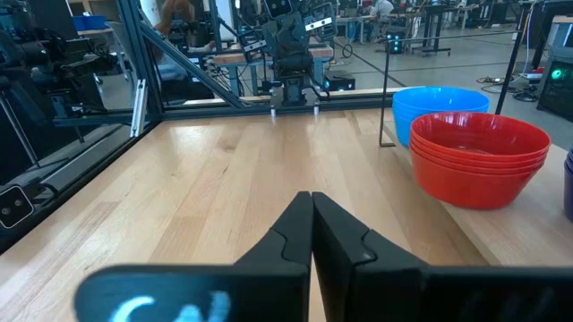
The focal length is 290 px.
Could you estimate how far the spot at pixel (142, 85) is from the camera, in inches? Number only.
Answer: 26.5
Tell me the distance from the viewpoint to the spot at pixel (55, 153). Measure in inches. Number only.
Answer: 91.1
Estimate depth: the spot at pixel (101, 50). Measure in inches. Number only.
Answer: 32.1
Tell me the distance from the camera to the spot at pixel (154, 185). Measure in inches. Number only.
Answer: 17.9
